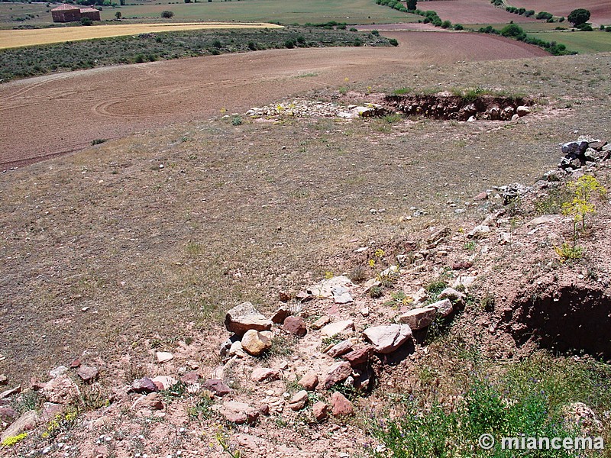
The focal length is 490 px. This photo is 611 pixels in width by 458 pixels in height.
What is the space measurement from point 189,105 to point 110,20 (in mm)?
64657

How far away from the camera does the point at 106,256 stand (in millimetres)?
8961

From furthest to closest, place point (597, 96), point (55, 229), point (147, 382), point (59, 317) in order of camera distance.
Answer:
point (597, 96) → point (55, 229) → point (59, 317) → point (147, 382)

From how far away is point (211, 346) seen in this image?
6.27 m

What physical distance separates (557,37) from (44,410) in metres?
56.3

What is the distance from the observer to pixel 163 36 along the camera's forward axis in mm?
49594

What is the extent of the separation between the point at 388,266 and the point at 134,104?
19451mm

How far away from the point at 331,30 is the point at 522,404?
64559 mm

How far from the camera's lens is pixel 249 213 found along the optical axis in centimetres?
1035

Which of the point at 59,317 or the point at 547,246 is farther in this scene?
the point at 59,317

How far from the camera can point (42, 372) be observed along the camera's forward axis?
6152 mm

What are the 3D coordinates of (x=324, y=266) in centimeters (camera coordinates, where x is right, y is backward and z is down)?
(30, -789, 61)

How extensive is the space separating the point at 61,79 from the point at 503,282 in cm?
3096

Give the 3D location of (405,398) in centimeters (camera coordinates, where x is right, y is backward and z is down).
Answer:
(96, -466, 162)

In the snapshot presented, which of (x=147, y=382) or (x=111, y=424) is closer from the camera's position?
(x=111, y=424)

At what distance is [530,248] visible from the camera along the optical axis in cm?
604

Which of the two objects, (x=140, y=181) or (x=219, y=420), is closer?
(x=219, y=420)

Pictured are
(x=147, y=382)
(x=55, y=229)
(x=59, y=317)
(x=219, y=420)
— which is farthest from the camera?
(x=55, y=229)

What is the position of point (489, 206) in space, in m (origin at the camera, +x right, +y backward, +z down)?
(3.48, -9.16, -0.42)

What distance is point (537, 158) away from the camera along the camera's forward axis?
11.9 m

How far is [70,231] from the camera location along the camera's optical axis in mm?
10078

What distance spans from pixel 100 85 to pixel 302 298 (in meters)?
25.5

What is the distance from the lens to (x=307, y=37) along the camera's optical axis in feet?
173
